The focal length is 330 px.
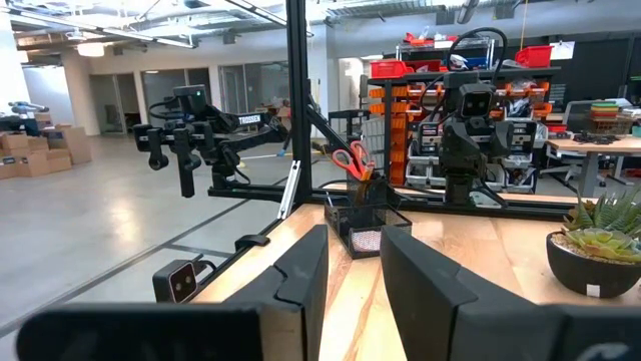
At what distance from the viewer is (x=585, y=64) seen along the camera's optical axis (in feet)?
13.234

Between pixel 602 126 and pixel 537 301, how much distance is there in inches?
99.58

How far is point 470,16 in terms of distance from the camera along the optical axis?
460.2 cm

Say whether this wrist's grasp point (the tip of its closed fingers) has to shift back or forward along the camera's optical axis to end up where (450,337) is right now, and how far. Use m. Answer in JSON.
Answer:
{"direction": "back", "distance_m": 0.051}

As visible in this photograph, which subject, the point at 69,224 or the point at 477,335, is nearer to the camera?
the point at 477,335

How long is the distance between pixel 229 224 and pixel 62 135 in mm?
4009

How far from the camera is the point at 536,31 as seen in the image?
4.307 m

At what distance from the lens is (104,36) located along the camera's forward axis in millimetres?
5158

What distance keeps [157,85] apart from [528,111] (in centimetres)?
557.7

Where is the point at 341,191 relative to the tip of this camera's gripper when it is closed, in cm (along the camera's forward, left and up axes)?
(71.1, -3.7, -0.4)

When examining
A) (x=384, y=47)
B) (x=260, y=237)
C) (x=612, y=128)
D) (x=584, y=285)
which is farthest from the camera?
(x=384, y=47)

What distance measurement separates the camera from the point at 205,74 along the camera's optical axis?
5.482 metres

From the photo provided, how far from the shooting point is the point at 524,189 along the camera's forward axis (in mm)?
2041

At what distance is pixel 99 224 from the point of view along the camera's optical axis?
2904 millimetres

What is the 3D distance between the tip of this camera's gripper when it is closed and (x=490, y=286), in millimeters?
51

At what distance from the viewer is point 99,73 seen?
5504 mm

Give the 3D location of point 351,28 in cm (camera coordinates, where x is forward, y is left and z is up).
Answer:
(511.9, -45.9, 243.2)

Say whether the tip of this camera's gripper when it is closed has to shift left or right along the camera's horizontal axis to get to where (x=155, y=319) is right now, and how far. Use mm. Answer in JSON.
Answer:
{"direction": "left", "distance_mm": 29}

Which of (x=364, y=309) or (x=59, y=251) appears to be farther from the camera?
(x=59, y=251)

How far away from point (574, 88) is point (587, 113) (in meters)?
2.274

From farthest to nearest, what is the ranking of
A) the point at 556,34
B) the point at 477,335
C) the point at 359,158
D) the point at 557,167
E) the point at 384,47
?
the point at 384,47, the point at 556,34, the point at 557,167, the point at 359,158, the point at 477,335

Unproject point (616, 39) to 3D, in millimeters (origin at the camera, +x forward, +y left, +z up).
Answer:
(3921, -3585, 1735)

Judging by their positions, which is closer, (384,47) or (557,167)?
(557,167)

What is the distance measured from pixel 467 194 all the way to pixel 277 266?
0.699 meters

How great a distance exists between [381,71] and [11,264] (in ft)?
9.921

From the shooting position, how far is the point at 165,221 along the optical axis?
2.964 m

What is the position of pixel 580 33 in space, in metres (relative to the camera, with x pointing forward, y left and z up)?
(4.063, -3.269, 1.879)
